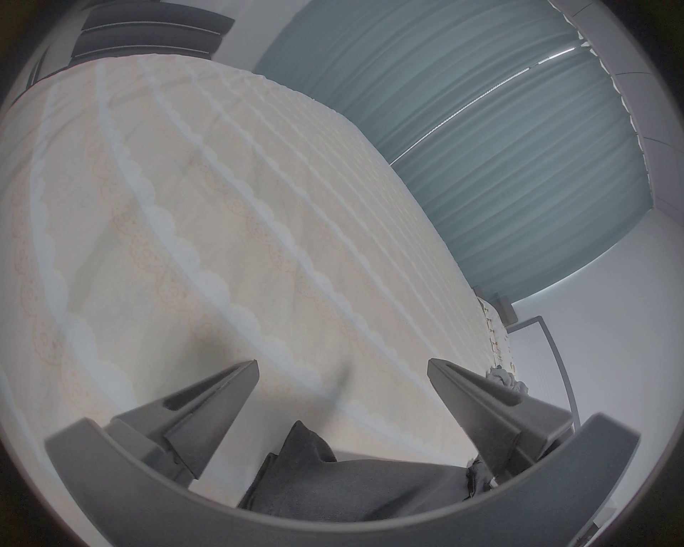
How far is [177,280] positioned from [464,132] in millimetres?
1554

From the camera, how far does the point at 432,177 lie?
1164mm

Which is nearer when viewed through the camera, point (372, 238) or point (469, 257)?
point (372, 238)

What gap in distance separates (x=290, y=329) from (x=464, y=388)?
0.114 metres

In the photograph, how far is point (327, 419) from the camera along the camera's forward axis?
0.376 feet

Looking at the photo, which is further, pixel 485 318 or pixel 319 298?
pixel 485 318

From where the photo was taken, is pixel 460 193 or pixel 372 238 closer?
pixel 372 238

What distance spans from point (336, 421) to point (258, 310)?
0.337 ft

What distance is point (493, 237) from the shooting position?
45.84 inches

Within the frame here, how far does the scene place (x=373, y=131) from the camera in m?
1.146

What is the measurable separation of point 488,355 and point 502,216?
1.020 meters

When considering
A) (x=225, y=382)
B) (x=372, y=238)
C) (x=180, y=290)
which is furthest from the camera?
(x=372, y=238)

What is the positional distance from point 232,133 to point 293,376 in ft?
0.888

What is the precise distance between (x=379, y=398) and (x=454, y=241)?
151.8 cm

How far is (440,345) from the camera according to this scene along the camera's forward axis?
1.024ft

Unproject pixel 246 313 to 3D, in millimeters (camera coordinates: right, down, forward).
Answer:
(-63, 26, 112)

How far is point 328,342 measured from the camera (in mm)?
149

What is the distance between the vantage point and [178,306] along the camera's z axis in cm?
8.3

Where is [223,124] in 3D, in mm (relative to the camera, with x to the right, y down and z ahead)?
(-148, -188, 167)

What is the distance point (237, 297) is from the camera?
11.3 cm

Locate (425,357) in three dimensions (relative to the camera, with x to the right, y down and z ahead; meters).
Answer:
(0.128, 0.128, 0.253)

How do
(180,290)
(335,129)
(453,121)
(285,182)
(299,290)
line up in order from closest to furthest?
(180,290), (299,290), (285,182), (335,129), (453,121)

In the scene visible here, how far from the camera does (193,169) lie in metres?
0.119
